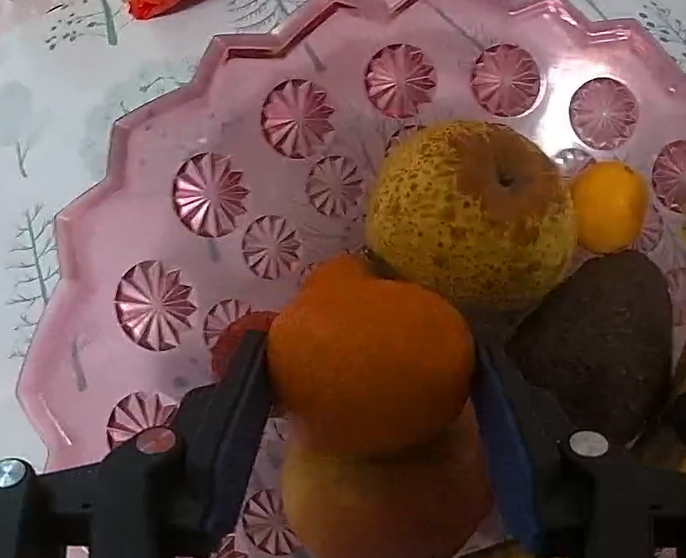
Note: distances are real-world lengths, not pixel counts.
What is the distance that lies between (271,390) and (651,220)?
0.16 metres

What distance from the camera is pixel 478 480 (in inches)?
5.04

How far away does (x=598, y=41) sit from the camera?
0.17 metres

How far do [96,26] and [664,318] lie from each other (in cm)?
33.3

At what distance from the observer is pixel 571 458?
73 millimetres

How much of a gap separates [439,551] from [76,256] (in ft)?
0.45

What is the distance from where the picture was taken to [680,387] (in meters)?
0.13

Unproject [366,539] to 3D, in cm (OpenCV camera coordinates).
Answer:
(0.5, 6.8, 12.3)

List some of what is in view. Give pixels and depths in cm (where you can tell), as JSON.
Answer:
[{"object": "large orange", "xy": [368, 366], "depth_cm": 9.7}, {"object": "red apple", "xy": [386, 491], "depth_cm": 12.0}, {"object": "speckled pear", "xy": [467, 215], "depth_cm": 14.6}, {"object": "pink glass plate", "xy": [207, 115]}, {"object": "avocado", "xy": [604, 352], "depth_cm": 14.0}]

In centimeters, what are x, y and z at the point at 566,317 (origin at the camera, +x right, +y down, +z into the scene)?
(6.8, 1.3, 14.8)

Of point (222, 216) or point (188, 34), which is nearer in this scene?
point (222, 216)

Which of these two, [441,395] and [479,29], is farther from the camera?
[479,29]

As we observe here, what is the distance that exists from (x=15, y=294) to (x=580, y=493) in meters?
0.24

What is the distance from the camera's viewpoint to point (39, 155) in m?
0.24

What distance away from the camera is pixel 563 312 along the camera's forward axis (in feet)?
0.49

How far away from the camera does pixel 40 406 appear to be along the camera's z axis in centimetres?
12.6

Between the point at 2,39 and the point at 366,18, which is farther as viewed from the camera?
the point at 2,39

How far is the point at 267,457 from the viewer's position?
0.552 ft
